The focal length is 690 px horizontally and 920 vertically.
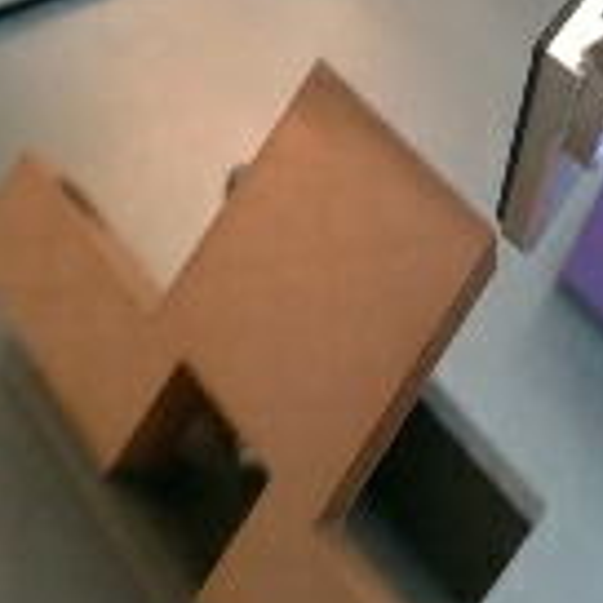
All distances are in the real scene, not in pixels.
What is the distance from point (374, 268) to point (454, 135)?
183 mm

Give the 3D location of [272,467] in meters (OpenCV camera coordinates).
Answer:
(-0.007, 0.030, 0.174)

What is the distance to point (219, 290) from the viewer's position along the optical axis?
0.601 feet

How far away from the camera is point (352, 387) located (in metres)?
0.170

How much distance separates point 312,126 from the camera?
0.597 feet

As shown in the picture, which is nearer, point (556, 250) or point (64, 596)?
point (64, 596)

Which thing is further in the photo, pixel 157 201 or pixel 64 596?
pixel 157 201

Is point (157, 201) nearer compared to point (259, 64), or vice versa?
point (157, 201)

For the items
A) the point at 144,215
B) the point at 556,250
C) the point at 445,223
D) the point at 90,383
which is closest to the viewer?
the point at 445,223

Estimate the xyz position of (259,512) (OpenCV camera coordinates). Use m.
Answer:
(-0.010, 0.038, 0.173)

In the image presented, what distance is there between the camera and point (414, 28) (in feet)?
1.237

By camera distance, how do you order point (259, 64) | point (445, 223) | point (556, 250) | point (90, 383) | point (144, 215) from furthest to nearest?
point (259, 64) > point (556, 250) > point (144, 215) > point (90, 383) > point (445, 223)

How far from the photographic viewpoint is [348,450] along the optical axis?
0.554ft

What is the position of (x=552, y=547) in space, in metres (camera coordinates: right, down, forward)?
(0.085, 0.062, 0.239)

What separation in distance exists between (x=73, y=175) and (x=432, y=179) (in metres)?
0.159

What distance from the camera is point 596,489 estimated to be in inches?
9.98

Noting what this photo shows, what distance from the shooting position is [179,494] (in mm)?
213

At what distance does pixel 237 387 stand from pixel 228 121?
15.0 cm

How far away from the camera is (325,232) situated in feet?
0.582

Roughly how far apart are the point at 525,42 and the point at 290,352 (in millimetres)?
288

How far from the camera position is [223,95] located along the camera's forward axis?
0.315m

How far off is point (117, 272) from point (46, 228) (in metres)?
0.026

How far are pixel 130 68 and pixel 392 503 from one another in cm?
18.6
